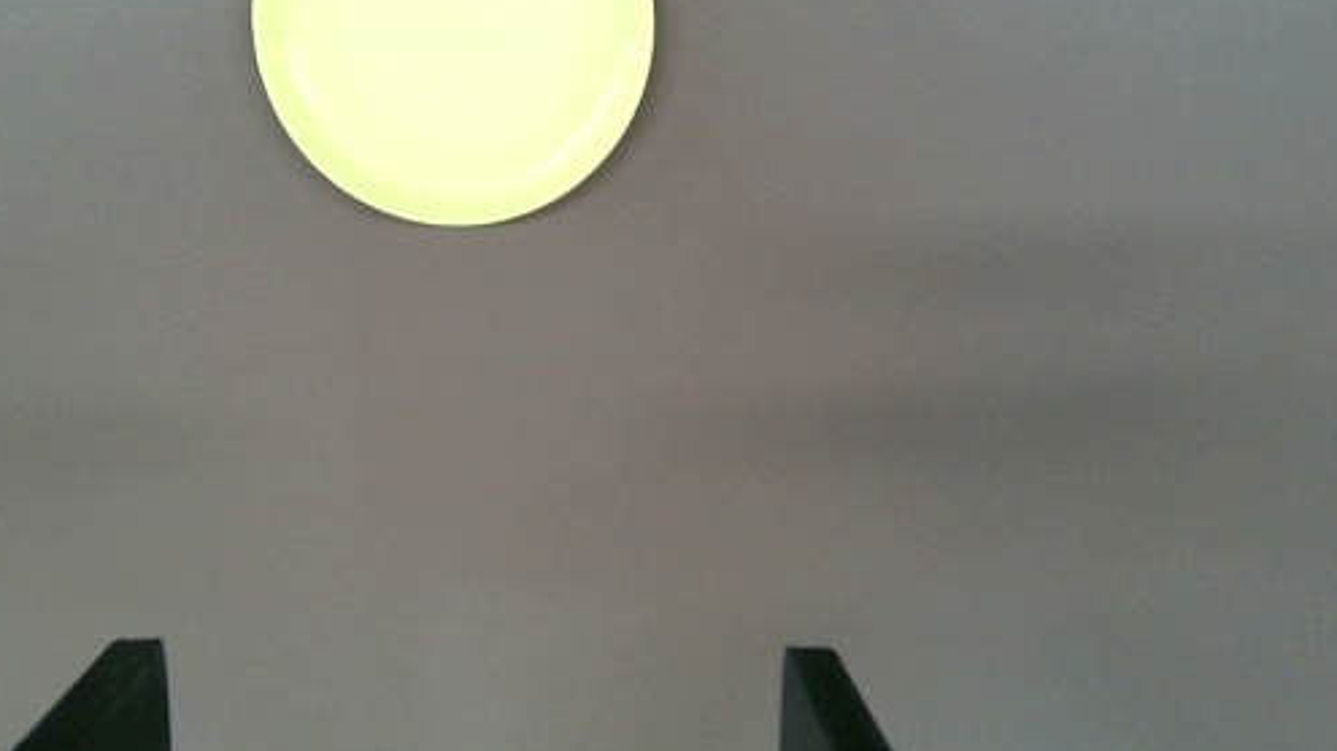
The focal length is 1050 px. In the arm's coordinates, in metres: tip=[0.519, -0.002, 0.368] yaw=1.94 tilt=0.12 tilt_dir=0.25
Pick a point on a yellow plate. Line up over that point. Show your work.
Yellow plate: pixel (455, 17)
Going straight down, the gripper lands at: (536, 237)
Offset right in the image ≈ -0.037 m
Offset up in the image ≈ 0.107 m
Image right, in the arm's axes = (cos(yaw), sin(yaw)) = (cos(1.94), sin(1.94)) = (-0.361, 0.933)
Image up, in the arm's axes = (-sin(yaw), cos(yaw)) = (-0.933, -0.361)
Move = offset right · image right + offset up · image up = -0.037 · (-0.361, 0.933) + 0.107 · (-0.933, -0.361) = (-0.086, -0.073) m
New position = tip + move = (0.519, -0.002) + (-0.086, -0.073) = (0.433, -0.075) m
Length of the move = √((-0.086)² + (-0.073)²) = 0.113 m
Lined up to begin with (within 0.02 m)? 0.113 ≥ 0.02, so no
